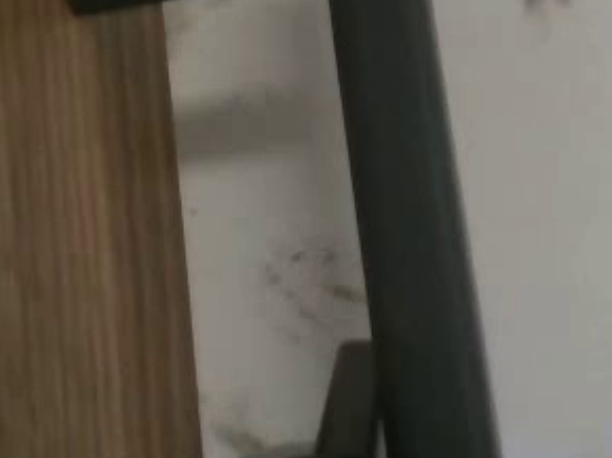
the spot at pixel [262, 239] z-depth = 25.8 cm
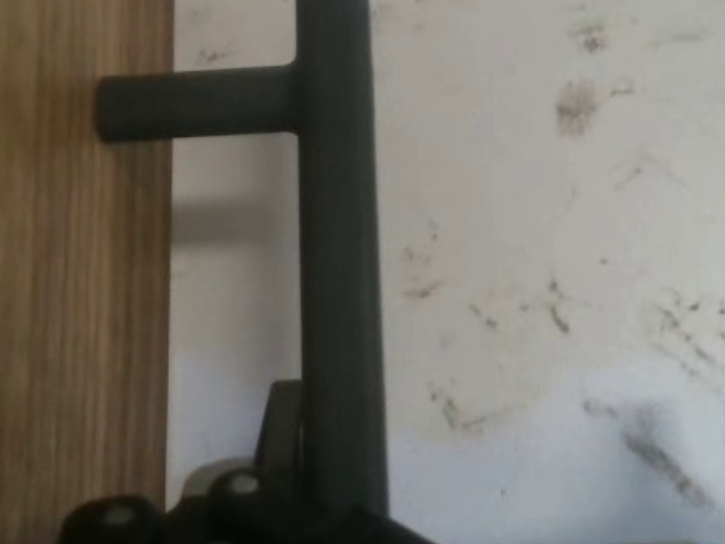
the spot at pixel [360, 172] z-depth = 18.3 cm
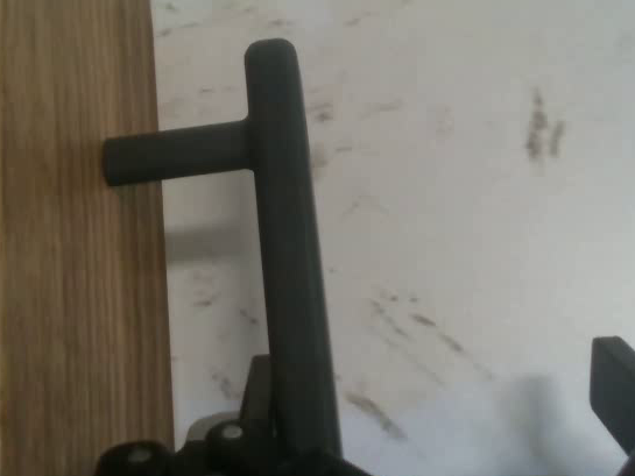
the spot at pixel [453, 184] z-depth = 24.9 cm
